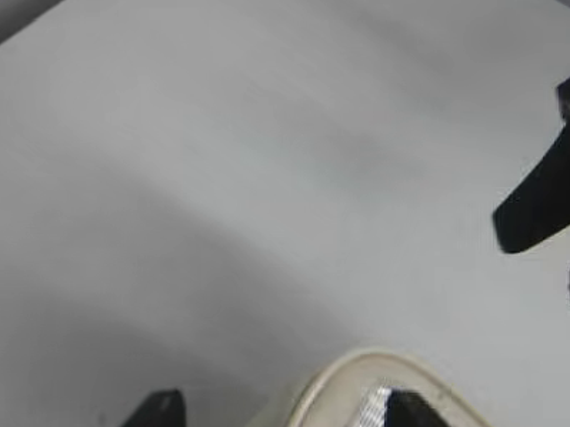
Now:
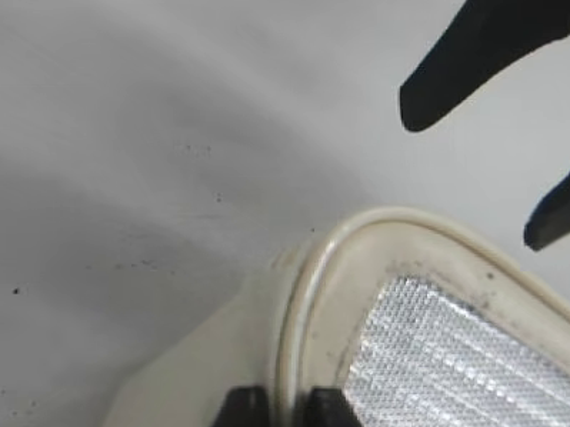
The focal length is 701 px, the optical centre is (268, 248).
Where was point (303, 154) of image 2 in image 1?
[309, 308]
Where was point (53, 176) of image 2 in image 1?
[116, 317]
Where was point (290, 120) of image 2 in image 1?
[300, 282]
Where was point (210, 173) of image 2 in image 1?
[234, 319]
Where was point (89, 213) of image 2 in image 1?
[140, 345]
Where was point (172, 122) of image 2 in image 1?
[207, 281]
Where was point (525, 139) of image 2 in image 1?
[497, 304]
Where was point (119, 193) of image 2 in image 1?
[163, 332]
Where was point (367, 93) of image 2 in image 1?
[363, 264]
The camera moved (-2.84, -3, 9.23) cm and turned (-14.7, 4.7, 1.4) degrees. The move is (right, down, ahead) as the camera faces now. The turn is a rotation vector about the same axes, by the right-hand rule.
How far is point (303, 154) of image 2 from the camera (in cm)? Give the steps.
Match in image 1: (309, 308)
Lens distortion: small
Corrected for the turn = (309, 308) rotated by (14.7, -4.7, -1.4) degrees = (251, 126)
Parallax in x = 251 − 303 = -52 px
Pixels from centre = 251 − 268 = -17 px
Depth = (focal length × move right − pixels from centre × move ahead) / parallax = (701 × (-2.84) − (-17) × 9.23) / (-52) = (-1990.84 − (-156.91)) / (-52) = -1833.93 / (-52) = 35.3 cm
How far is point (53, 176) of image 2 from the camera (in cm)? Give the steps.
Match in image 1: (116, 317)
Lens distortion: small
Corrected for the turn = (116, 317) rotated by (14.7, -4.7, -1.4) degrees = (52, 140)
Parallax in y = 140 − 176 = -36 px
Pixels from centre = 140 − 248 = -108 px
Depth = (focal length × move down − pixels from centre × move ahead) / parallax = (701 × (-3) − (-108) × 9.23) / (-36) = (-2103 − (-996.84)) / (-36) = -1106.16 / (-36) = 30.7 cm
